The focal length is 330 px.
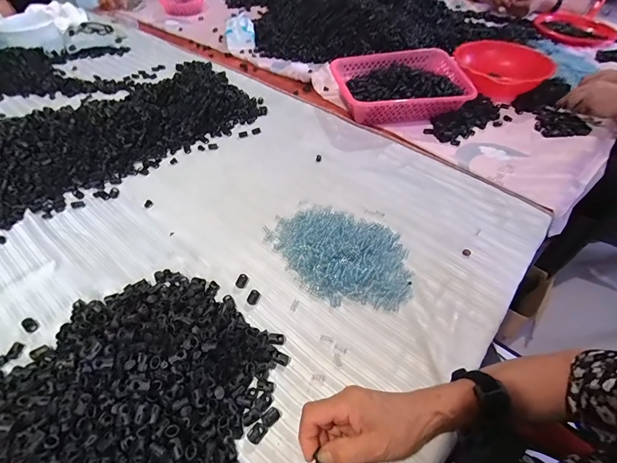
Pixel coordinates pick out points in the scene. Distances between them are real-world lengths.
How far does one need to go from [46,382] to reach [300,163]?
513 millimetres

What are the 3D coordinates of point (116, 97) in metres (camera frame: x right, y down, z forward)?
(-0.480, -0.336, 0.836)

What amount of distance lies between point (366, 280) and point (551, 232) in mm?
424

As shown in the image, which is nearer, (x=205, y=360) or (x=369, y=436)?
(x=369, y=436)

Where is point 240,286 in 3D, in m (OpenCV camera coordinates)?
(-0.099, 0.080, 0.488)

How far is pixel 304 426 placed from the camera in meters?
0.31

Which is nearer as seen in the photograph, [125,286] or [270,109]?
[125,286]

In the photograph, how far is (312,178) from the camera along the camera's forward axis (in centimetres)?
64.3

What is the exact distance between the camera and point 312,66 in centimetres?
94.8

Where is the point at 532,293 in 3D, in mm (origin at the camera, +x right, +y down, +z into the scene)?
(642, 177, 958)

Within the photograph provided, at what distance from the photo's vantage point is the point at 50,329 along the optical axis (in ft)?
1.46

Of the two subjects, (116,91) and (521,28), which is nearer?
(116,91)

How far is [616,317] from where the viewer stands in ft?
3.63

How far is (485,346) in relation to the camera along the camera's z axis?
45.0 cm

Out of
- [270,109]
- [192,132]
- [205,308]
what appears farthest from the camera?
[270,109]

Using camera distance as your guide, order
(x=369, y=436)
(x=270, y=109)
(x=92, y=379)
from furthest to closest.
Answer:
(x=270, y=109), (x=92, y=379), (x=369, y=436)

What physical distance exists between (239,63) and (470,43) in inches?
27.82

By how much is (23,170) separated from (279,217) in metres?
0.46

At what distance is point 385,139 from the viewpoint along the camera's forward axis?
75.4cm

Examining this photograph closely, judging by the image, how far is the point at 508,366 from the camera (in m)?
0.38

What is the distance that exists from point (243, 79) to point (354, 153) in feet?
1.33

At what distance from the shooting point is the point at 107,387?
363 mm

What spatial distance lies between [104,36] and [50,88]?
340mm
